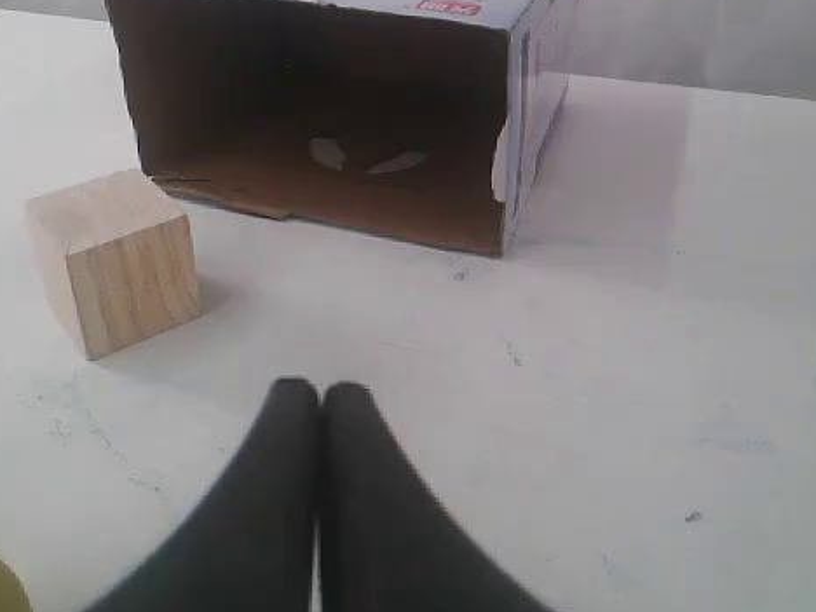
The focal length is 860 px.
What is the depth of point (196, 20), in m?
0.549
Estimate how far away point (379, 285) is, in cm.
45.5
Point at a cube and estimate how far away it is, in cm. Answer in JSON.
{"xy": [110, 236], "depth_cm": 38.8}
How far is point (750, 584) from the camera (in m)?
0.299
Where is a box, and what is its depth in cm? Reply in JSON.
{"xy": [344, 70], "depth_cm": 68.7}
